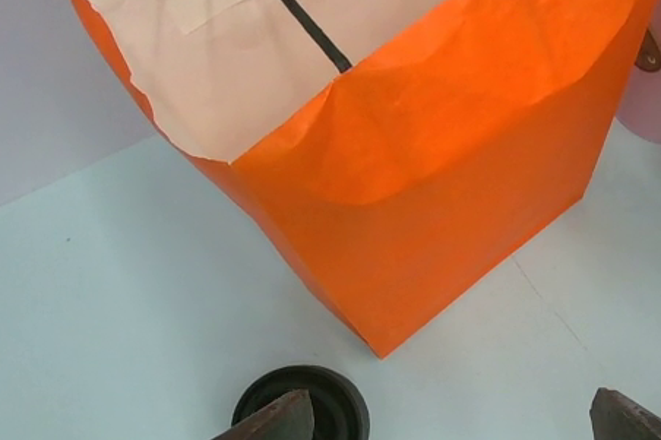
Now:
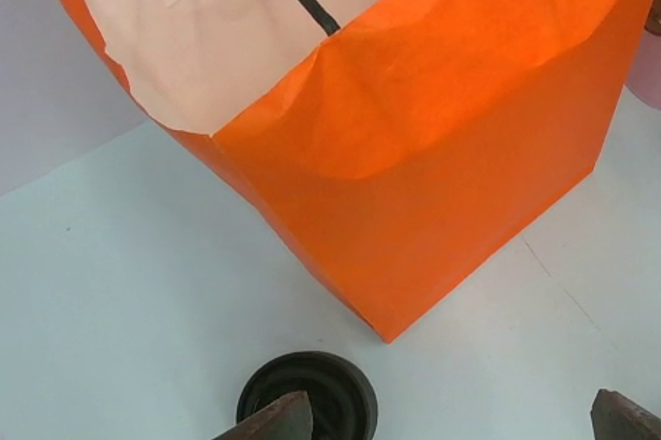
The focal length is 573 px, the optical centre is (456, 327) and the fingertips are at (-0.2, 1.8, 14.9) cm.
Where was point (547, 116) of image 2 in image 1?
[541, 148]
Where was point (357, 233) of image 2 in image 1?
[359, 254]
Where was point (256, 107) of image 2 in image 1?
[272, 137]
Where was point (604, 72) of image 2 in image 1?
[594, 109]
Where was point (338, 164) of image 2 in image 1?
[346, 190]
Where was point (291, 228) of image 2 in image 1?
[297, 250]
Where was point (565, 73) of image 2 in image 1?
[558, 110]
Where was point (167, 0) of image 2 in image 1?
[184, 30]
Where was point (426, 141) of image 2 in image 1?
[428, 170]
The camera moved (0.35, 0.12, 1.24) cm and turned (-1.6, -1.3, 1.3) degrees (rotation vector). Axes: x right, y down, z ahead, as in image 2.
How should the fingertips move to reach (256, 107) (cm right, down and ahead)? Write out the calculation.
Match in image 1: (272, 137)
Lens distortion: small
With the camera's turn undone = (272, 137) rotated by (1.6, 1.3, -1.3) degrees = (280, 125)
Disparity in x = 280 − 256 = 24 px
Pixels from centre = 280 − 456 = -176 px
Depth = (focal length × move right − pixels from centre × move ahead) ÷ disparity = (573 × 0.35 − (-176) × 1.24) ÷ 24 = (200.55 − (-218.24)) ÷ 24 = 418.79 ÷ 24 = 17.4 cm
Right of the camera = (x − centre x) × depth ÷ focal length = (256 − 456) × 17.4 ÷ 573 = -6.1 cm
Down from the camera = (y − centre y) × depth ÷ focal length = (107 − 327) × 17.4 ÷ 573 = -6.7 cm
Offset = (right, down, depth) − fingertips = (-6.1, -6.7, 17.4) − (-0.2, 1.8, 14.9) = (-5.9, -8.5, 2.5) cm
Between the fingers? no
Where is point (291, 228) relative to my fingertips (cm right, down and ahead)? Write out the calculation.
Match in image 1: (297, 250)
Lens distortion: small
With the camera's turn undone = (297, 250) rotated by (1.6, 1.3, -1.3) degrees = (308, 238)
Disparity in x = 308 − 291 = 17 px
Pixels from centre = 308 − 456 = -148 px
Depth = (focal length × move right − pixels from centre × move ahead) ÷ disparity = (573 × 0.35 − (-148) × 1.24) ÷ 17 = (200.55 − (-183.52)) ÷ 17 = 384.07 ÷ 17 = 22.6 cm
Right of the camera = (x − centre x) × depth ÷ focal length = (291 − 456) × 22.6 ÷ 573 = -6.5 cm
Down from the camera = (y − centre y) × depth ÷ focal length = (228 − 327) × 22.6 ÷ 573 = -3.9 cm
Offset = (right, down, depth) − fingertips = (-6.5, -3.9, 22.6) − (-0.2, 1.8, 14.9) = (-6.3, -5.7, 7.7) cm
Between the fingers? no
